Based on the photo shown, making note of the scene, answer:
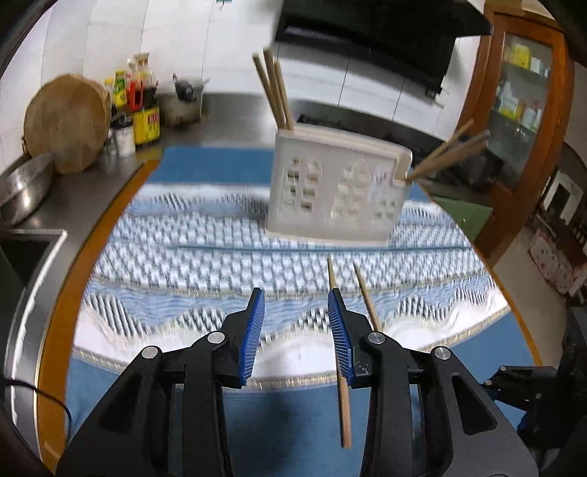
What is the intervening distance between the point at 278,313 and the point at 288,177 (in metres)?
0.153

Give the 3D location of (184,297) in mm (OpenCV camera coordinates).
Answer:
(-122, 65, 220)

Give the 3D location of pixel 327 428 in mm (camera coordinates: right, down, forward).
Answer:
(27, 169, 145)

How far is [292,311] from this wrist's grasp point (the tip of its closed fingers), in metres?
0.115

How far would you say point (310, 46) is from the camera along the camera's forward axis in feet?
2.297

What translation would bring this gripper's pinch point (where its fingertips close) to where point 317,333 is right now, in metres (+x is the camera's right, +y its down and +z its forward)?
(0.022, 0.065, 0.090)

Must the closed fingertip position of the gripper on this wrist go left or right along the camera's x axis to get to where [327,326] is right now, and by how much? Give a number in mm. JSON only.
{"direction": "right", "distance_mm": 33}

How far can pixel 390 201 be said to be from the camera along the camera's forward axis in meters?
0.288

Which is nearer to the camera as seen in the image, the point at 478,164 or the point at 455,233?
the point at 455,233

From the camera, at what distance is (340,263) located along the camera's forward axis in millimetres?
303

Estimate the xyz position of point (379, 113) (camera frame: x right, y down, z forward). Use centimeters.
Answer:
(44.3, -65.8, 101.2)

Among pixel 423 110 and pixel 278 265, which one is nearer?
pixel 278 265

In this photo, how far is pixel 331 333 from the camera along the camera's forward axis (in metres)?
0.223

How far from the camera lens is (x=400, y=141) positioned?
0.930 m

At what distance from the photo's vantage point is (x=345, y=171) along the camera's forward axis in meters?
0.251

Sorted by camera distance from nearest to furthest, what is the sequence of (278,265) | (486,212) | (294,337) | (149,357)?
(149,357) → (294,337) → (278,265) → (486,212)

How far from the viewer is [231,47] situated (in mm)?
690

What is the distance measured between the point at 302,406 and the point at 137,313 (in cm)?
19.1

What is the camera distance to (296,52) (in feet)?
2.480

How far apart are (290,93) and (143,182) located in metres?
0.806

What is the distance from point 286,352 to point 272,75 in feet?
0.875

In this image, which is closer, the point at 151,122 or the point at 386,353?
the point at 386,353

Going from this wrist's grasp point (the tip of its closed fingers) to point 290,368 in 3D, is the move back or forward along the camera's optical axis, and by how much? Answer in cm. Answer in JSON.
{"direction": "forward", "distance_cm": 5.7}

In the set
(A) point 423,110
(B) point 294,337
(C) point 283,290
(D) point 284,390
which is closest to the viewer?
(D) point 284,390

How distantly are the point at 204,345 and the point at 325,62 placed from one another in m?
1.131

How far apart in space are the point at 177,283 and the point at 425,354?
0.805 feet

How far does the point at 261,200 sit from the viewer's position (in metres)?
0.380
